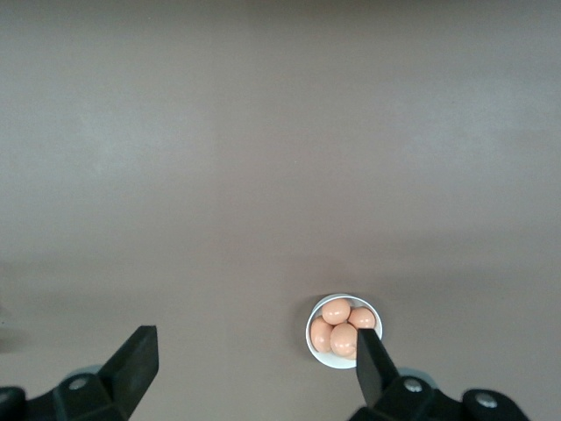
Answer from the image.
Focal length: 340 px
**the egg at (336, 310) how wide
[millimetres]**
Somewhere near 45 mm.

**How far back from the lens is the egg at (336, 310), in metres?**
0.513 m or so.

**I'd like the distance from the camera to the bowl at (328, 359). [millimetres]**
About 525 mm from the camera.

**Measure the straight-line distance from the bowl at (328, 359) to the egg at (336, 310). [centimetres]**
Close to 8.0 cm.

